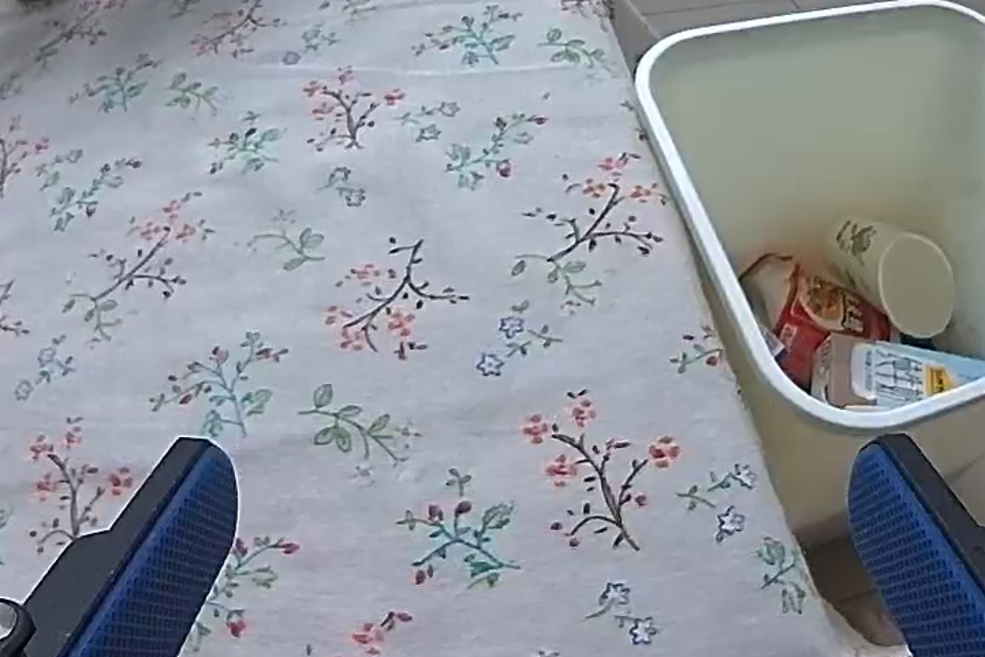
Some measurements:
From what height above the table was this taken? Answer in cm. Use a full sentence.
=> The camera is 27.3 centimetres above the table.
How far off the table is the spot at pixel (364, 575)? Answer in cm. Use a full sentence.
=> Relative to the table, the height of the spot at pixel (364, 575) is 0.0 centimetres.
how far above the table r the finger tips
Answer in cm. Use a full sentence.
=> The tool tip's height over the table is 15.0 centimetres.
